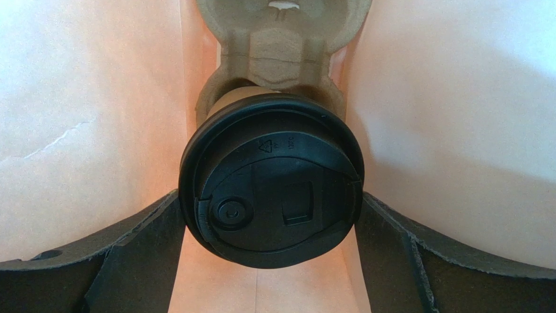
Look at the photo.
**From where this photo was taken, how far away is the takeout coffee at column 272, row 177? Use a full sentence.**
The takeout coffee at column 272, row 177 sits 0.124 metres from the camera.

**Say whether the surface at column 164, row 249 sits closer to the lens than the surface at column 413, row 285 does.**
No

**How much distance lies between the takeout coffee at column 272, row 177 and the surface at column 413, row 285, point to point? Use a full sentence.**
The direct distance between the takeout coffee at column 272, row 177 and the surface at column 413, row 285 works out to 0.062 metres.

